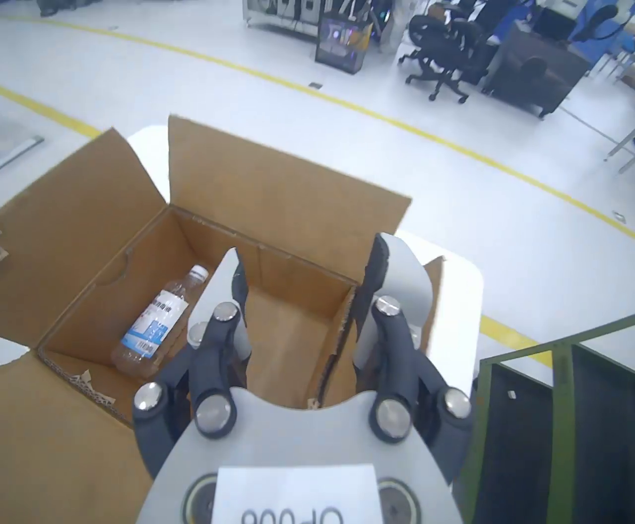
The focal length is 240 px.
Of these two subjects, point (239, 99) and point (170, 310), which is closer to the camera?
point (170, 310)

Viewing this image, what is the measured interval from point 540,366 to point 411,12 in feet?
11.977

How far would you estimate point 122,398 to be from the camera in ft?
0.813

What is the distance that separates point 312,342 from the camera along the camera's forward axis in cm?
41.1

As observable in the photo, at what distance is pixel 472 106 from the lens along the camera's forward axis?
2370 millimetres

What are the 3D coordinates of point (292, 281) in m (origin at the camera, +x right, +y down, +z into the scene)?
(-0.024, 0.041, 0.371)

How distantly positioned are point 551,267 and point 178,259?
203.9 centimetres

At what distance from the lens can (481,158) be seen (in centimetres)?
189.2

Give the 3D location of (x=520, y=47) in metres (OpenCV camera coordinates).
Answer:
(2.193, -2.140, 2.110)

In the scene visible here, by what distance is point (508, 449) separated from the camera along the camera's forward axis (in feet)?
2.523

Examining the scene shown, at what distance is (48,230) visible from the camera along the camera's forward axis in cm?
22.0

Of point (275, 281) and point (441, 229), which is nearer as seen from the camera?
point (275, 281)

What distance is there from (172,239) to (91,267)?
4.50 inches

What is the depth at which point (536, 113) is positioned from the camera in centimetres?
260.8

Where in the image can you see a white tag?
[294,491]

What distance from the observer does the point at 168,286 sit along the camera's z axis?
37.8cm

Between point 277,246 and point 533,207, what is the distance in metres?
2.235

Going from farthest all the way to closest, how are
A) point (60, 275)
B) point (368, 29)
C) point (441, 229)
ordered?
point (368, 29) → point (441, 229) → point (60, 275)
